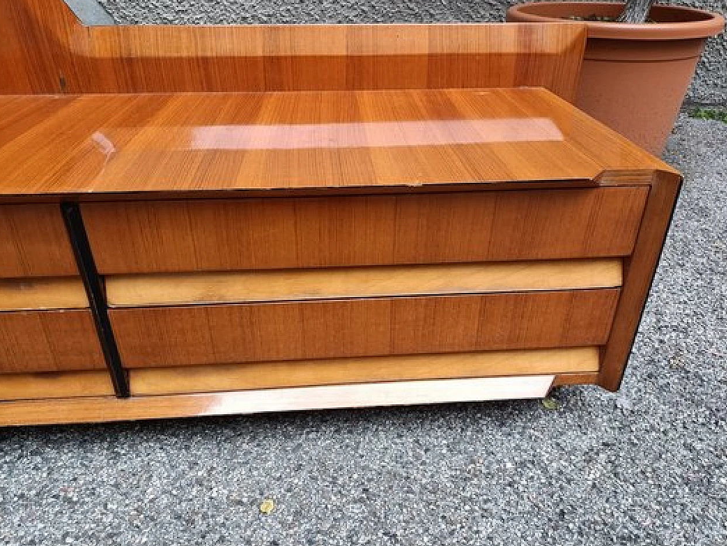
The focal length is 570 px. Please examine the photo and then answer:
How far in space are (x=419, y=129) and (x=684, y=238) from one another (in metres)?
1.06

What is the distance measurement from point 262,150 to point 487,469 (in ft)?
2.04

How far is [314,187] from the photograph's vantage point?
2.44 feet

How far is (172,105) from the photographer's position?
1103mm

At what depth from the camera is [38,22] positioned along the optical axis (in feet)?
3.65

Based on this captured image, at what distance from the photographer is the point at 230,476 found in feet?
2.99

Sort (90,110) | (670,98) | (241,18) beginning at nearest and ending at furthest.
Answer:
(90,110), (670,98), (241,18)

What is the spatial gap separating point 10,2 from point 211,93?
40cm

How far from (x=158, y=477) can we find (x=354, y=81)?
847 millimetres

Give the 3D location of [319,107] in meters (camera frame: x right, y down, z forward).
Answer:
(-0.08, -0.32, 1.10)

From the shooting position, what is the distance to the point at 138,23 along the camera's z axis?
83.0 inches

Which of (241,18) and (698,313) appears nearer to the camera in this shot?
(698,313)

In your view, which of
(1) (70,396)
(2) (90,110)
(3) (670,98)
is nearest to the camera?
(1) (70,396)

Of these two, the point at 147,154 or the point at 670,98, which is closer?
the point at 147,154

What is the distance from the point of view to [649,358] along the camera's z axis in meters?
1.18

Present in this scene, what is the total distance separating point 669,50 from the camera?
5.40ft

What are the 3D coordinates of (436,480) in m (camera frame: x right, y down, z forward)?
(0.12, 0.33, 0.91)

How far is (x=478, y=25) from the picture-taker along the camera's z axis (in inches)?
46.1

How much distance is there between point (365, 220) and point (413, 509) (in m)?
0.44

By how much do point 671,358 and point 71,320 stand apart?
1122 millimetres

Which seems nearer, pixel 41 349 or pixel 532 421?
pixel 41 349

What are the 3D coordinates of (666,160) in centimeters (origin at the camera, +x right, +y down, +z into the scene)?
(110, -41, 208)

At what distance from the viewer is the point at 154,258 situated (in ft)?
2.61
